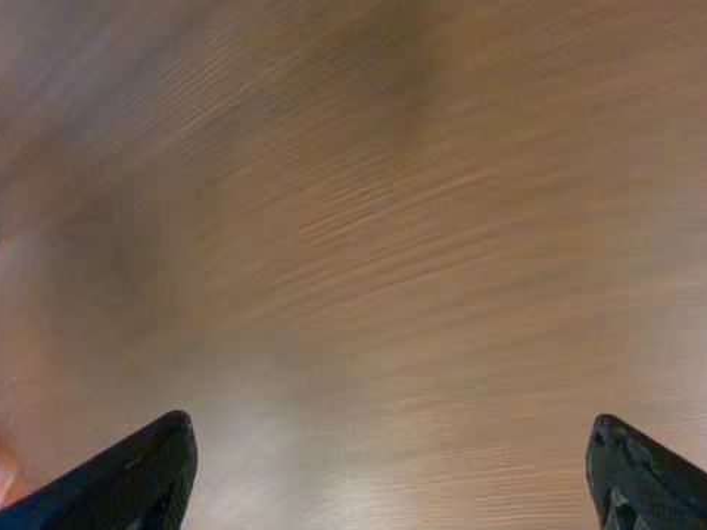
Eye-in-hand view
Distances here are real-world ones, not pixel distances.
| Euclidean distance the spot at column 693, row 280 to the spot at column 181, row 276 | 24.3 cm |
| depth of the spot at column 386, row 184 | 20.4 cm |
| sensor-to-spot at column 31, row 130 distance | 29.6 cm |
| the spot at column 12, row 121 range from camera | 30.1 cm |
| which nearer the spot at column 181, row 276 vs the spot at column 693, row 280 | the spot at column 693, row 280 |
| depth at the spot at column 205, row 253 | 26.0 cm |
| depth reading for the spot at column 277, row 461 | 27.8 cm |
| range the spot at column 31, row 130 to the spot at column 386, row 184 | 22.9 cm |
